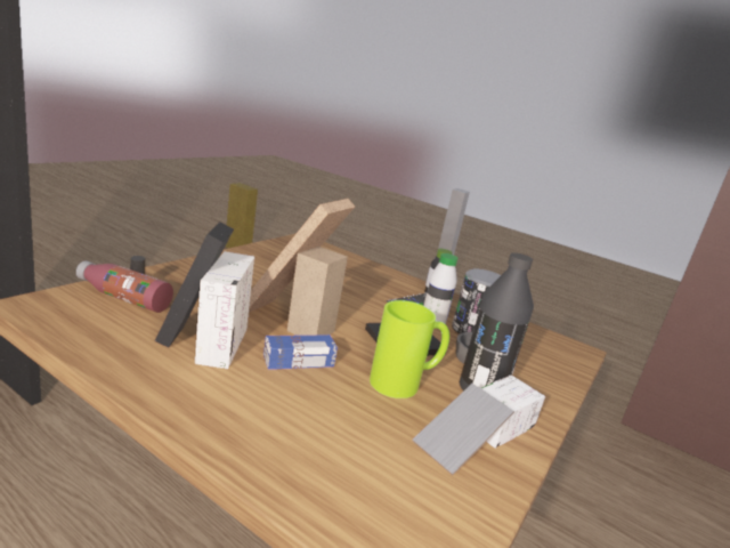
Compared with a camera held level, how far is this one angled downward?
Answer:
21°.
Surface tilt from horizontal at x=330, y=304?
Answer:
90°.
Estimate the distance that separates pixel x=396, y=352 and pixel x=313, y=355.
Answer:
12.3 centimetres.
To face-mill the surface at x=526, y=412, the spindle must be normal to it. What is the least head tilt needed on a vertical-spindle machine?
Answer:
89°.
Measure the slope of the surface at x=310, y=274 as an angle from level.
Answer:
90°.
